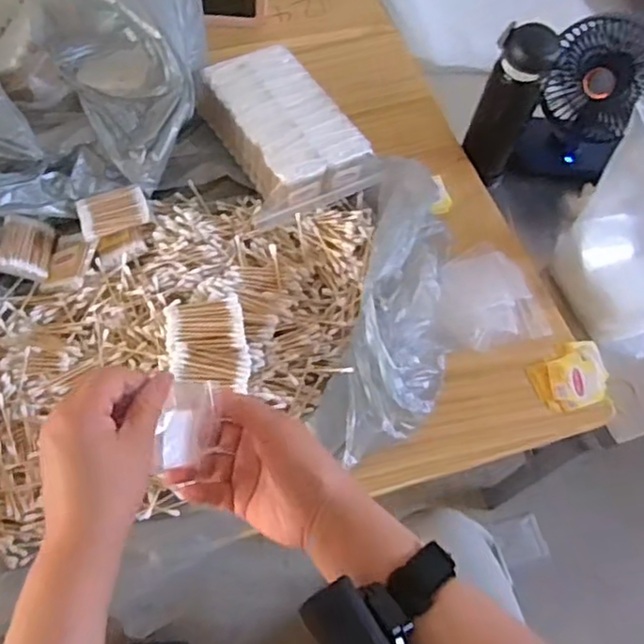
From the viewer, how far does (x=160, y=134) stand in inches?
27.88

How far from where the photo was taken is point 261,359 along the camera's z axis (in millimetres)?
648

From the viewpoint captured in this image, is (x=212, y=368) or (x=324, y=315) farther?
(x=324, y=315)

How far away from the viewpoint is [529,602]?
4.095 ft

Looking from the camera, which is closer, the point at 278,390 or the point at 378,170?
the point at 278,390

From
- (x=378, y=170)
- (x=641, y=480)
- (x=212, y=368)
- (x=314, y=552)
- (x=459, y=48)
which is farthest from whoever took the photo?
(x=641, y=480)

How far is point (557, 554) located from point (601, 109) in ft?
2.664

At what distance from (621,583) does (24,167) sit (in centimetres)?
119.7

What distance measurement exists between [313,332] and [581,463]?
0.804 metres

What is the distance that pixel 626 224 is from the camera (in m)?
0.734

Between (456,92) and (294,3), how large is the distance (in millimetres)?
286

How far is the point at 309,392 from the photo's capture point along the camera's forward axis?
66.3cm

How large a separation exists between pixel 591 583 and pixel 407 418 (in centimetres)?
82.3

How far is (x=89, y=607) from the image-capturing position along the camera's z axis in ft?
1.208

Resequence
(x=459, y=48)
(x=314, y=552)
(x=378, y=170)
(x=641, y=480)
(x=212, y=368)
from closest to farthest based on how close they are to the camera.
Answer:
(x=314, y=552) → (x=212, y=368) → (x=378, y=170) → (x=459, y=48) → (x=641, y=480)

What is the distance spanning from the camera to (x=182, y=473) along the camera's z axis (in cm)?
48.1

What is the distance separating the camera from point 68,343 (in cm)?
65.1

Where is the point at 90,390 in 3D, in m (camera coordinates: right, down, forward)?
(-0.147, 0.041, 0.402)

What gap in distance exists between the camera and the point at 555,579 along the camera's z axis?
125.3 cm

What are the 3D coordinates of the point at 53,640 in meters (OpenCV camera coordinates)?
(-0.146, 0.169, 0.354)

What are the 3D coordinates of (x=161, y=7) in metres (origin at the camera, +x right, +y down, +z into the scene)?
(-0.187, -0.362, 0.711)

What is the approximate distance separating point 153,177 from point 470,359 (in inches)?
15.78

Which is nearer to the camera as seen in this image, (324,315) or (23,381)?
(23,381)
